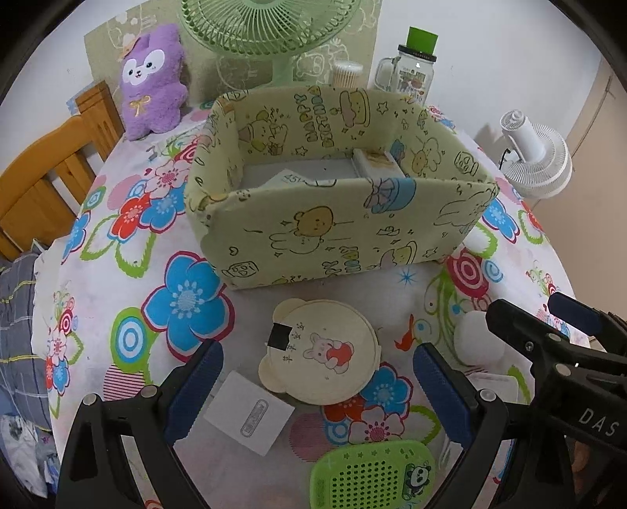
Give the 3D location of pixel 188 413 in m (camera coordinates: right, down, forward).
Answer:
(-0.047, 0.052, 0.069)

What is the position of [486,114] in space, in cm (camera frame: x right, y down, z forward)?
(55.1, -51.8, 50.0)

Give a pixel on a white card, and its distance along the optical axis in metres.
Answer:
(251, 415), 0.122 metres

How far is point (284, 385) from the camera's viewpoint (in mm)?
143

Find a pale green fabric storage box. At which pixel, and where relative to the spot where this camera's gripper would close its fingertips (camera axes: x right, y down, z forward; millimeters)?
[337, 235], offset (12, -57, 6)

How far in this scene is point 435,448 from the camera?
0.133m

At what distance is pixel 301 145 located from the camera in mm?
228

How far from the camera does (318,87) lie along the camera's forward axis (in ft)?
0.583

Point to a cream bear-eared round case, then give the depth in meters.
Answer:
[325, 352], 0.153 meters

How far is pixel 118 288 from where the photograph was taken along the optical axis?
17.6 cm

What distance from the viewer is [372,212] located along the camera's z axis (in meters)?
0.123

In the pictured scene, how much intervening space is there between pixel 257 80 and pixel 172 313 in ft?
1.542

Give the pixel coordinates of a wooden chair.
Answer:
(51, 172)

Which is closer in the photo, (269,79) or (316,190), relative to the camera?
(316,190)

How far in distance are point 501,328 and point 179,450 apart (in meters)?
0.225

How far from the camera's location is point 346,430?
0.141 metres

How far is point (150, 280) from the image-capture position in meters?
0.183

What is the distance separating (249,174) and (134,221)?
0.145m

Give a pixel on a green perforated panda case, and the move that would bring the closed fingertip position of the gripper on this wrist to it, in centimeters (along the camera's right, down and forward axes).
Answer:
[372, 474], offset (3.9, 10.2, -1.2)

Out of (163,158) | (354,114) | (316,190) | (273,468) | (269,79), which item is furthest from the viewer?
(269,79)

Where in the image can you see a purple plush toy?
(153, 82)

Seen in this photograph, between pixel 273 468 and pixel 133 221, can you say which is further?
pixel 133 221

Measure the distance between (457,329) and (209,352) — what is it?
18.1 centimetres
